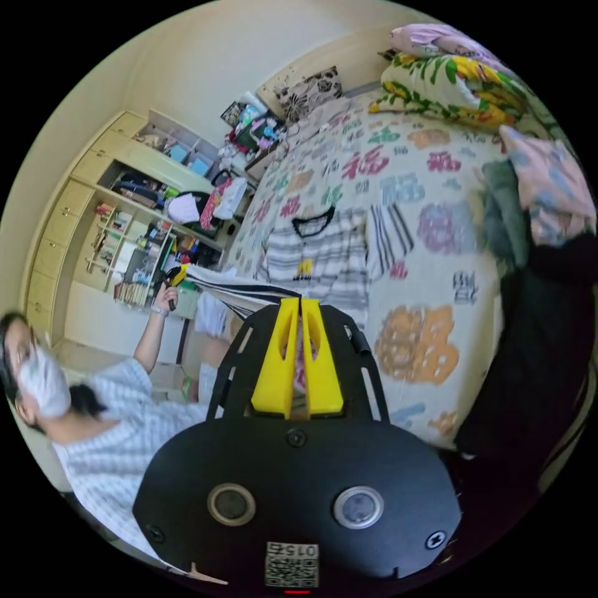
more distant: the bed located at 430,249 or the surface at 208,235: The surface at 208,235.
